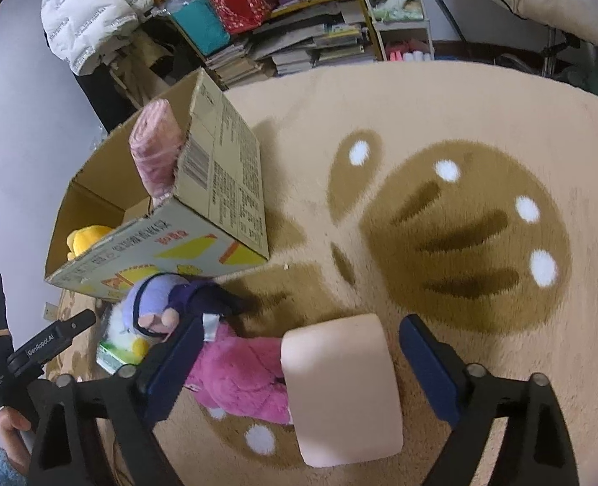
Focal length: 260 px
**Which of the two, pixel column 415, row 266 or pixel column 344, row 85, is further from the camera?**
pixel column 344, row 85

**How far from the camera would you say pixel column 283, row 362 is in centimetres? Roughly is fine. Leave out the unit.**
11

**Give the depth of pixel column 394, row 375 relative to the camera. [centimetres] Roughly is fine. Leave out the unit.**
10

**Pixel column 372, row 72 vs pixel column 419, row 306: is the first one nearer the camera?**
Nope.

**need distance pixel column 419, row 306 to pixel column 176, row 53
[centimetres] Roughly is fine. Leave out the unit.**
131

